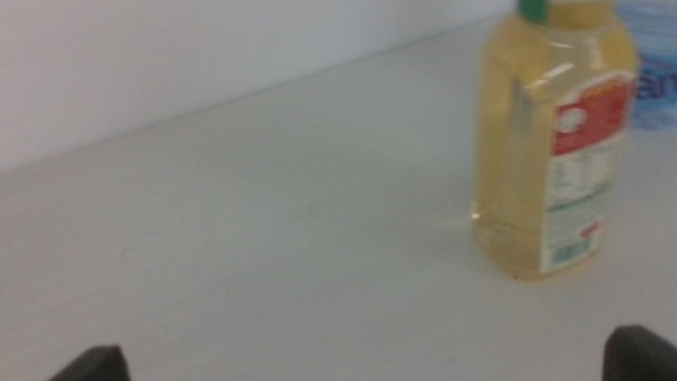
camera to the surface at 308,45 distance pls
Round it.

Depth: 57 cm.

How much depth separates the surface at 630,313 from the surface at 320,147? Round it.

By about 15 cm.

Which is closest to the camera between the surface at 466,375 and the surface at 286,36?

The surface at 466,375.

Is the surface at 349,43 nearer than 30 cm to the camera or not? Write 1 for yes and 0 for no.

0

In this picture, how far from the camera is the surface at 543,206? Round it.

38 cm, roughly.

